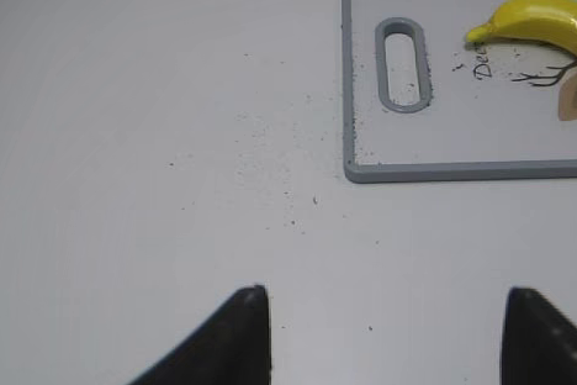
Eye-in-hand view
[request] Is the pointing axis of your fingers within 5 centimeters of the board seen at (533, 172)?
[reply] no
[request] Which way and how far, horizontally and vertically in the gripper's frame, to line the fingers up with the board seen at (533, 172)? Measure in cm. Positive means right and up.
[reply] (10.3, -7.1)
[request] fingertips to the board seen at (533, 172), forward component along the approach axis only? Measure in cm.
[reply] 28.5
